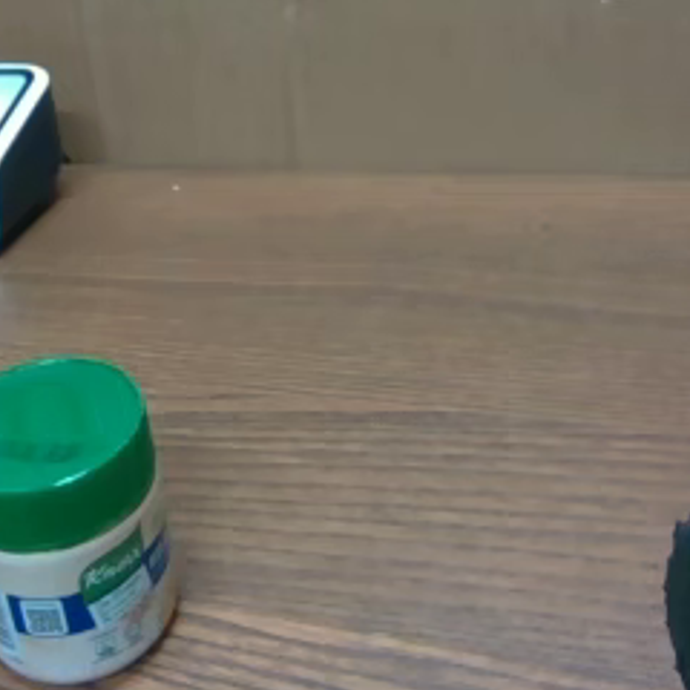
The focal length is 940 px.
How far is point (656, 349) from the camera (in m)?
0.42
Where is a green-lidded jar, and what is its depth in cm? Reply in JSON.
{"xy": [44, 447], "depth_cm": 27.5}
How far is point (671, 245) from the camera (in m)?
0.51
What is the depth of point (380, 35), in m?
0.60
